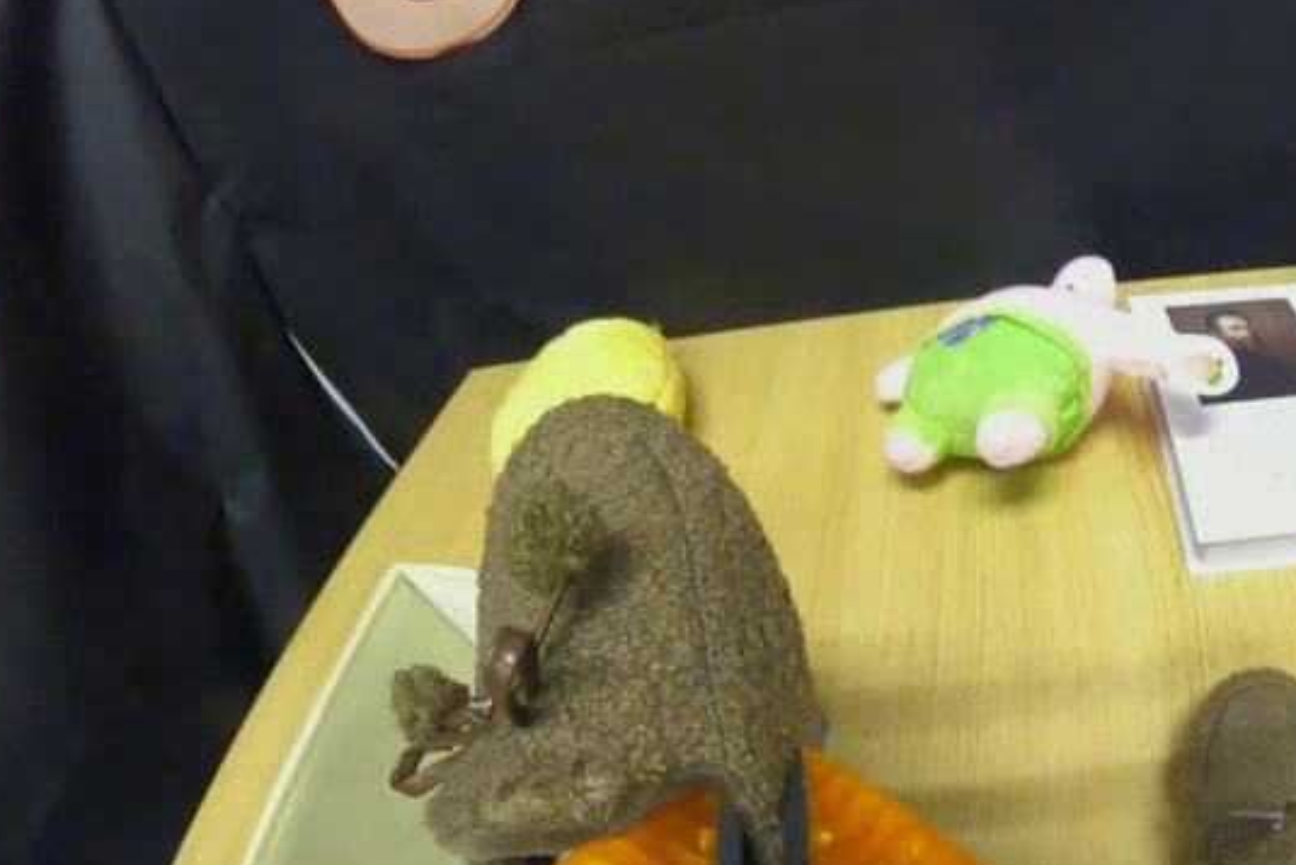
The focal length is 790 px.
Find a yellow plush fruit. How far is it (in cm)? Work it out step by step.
Location: (609, 354)
Opposite edges: (497, 408), (675, 361)
Size in pixels = √((675 − 497)² + (408 − 361)²) = 184 px
Real size ≈ 14.8 cm
Distance from the camera = focal length × real size / size in pixels = 790 × 14.8 / 184 = 63.5 cm
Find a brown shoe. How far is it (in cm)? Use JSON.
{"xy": [1277, 810], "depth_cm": 21.9}
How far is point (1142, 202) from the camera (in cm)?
67.9
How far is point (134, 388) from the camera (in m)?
0.760
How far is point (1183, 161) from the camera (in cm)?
63.6
